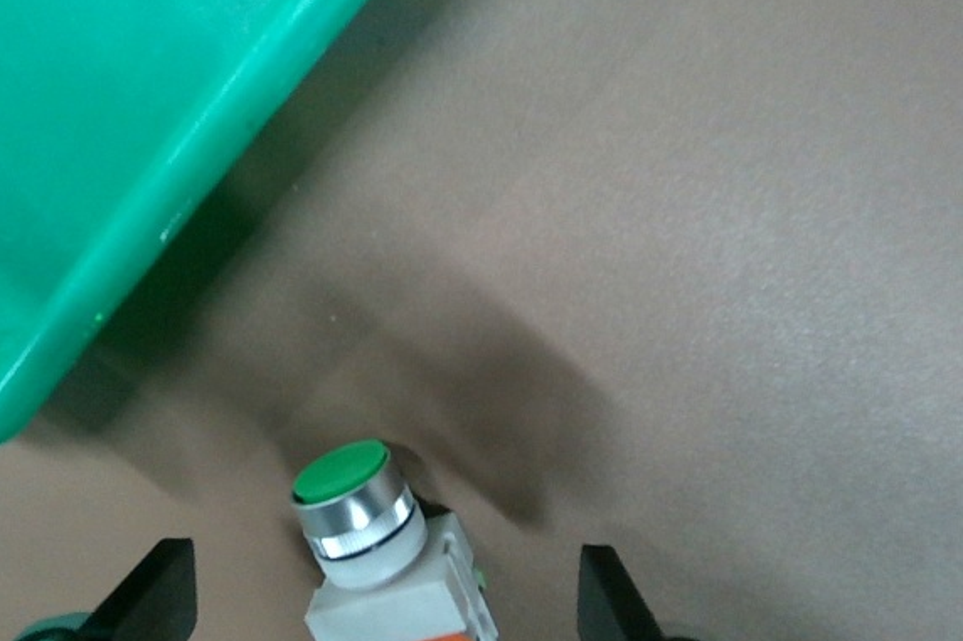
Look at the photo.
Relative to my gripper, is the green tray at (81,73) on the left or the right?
Left.
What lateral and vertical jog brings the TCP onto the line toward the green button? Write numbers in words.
Eleven millimetres left / thirty-one millimetres up.
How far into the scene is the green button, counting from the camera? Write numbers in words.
One hundred fifty-four millimetres.
